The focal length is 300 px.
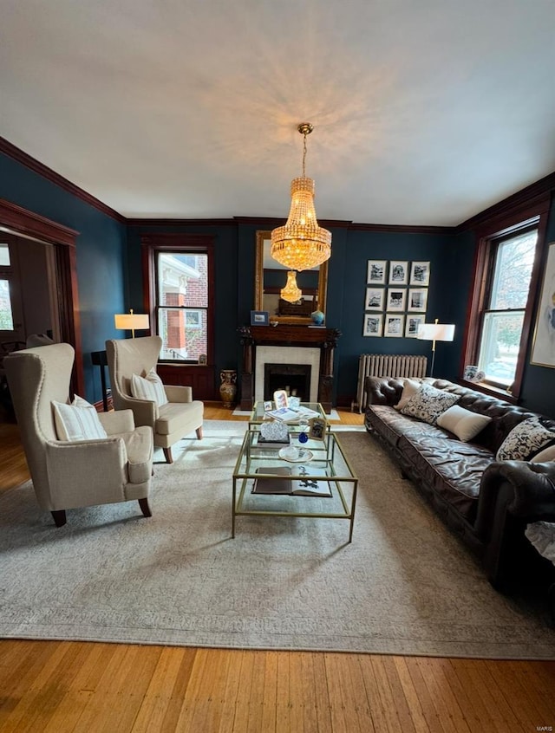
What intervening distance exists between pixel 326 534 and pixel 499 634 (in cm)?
93

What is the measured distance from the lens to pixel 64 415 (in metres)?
2.00

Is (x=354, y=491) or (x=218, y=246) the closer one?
(x=354, y=491)

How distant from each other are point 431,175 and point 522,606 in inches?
132

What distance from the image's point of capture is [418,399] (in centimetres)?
325

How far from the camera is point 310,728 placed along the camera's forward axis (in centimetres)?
106

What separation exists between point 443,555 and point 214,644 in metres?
1.39

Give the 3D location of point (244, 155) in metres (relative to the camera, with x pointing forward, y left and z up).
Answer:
(2.65, 0.29, 1.84)

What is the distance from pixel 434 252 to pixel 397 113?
294cm

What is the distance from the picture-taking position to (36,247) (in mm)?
4730

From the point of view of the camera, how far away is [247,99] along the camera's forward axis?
196 cm

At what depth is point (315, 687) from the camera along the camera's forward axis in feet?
3.86

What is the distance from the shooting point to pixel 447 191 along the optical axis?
3.28 metres

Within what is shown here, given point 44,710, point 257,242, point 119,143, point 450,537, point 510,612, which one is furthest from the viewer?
point 257,242

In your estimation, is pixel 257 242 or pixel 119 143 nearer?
pixel 119 143

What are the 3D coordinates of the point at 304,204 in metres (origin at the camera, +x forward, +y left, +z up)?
(2.35, -0.21, 1.25)

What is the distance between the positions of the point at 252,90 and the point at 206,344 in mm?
3400

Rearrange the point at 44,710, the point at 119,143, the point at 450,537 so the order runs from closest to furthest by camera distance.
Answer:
1. the point at 44,710
2. the point at 450,537
3. the point at 119,143

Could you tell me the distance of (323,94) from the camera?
1.89 meters

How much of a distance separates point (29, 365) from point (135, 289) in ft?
10.8

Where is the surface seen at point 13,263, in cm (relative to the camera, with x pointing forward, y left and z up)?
(476, 413, 161)

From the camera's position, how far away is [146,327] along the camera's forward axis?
165 inches

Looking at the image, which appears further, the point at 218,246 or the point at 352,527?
the point at 218,246
